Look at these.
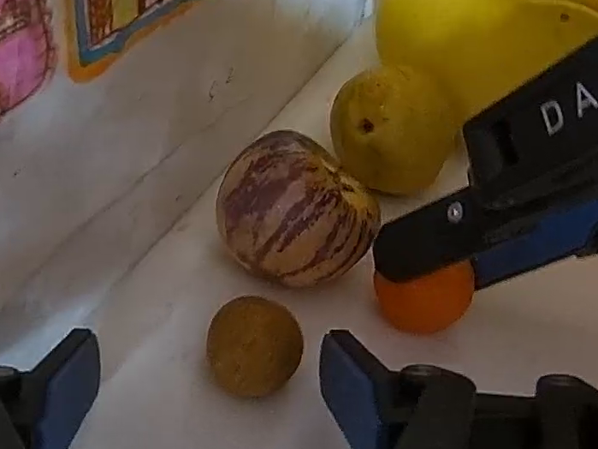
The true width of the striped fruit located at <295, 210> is 5 cm.
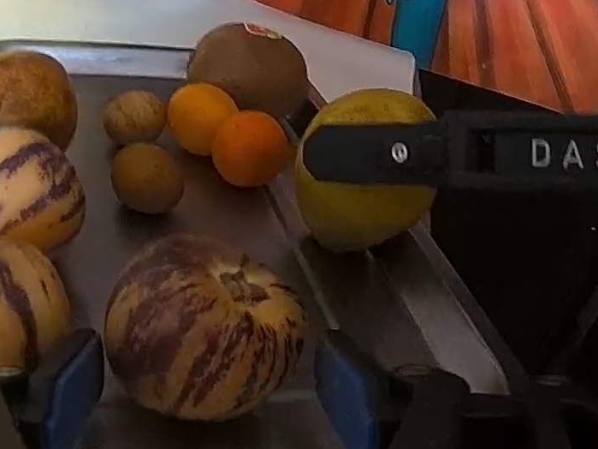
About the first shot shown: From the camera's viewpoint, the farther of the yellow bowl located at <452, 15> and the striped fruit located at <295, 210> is the yellow bowl.
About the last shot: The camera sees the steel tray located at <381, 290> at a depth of 23 cm.
